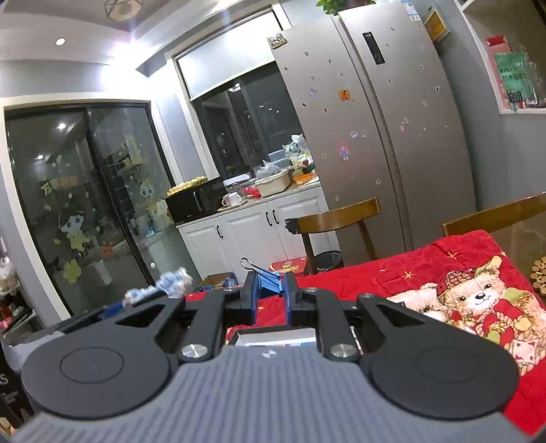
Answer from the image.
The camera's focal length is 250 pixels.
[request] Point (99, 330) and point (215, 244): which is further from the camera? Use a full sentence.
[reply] Between point (99, 330) and point (215, 244), the object deeper in the scene is point (215, 244).
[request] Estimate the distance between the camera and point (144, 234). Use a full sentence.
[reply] Judging by eye, point (144, 234) is 201.1 cm from the camera.
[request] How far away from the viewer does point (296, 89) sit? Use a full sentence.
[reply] The photo places point (296, 89) at a depth of 125.7 cm.
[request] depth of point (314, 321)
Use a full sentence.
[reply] Point (314, 321) is at a depth of 8.9 cm.
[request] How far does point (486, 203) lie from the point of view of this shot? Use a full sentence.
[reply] The distance between the lens and point (486, 203) is 107.9 cm.
